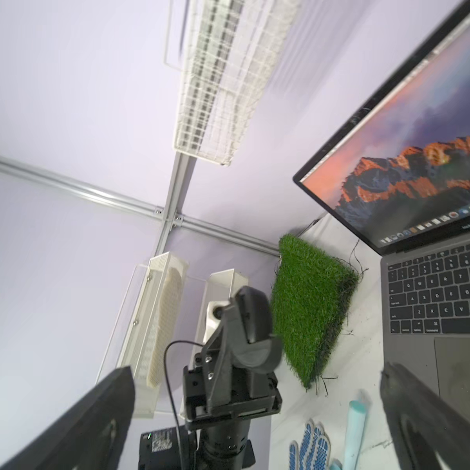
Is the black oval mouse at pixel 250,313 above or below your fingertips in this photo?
above
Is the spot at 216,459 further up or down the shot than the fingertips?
down
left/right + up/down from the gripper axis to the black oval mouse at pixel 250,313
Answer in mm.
4 millimeters to the left / 59 millimeters down
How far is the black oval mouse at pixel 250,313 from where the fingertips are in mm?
112 millimeters
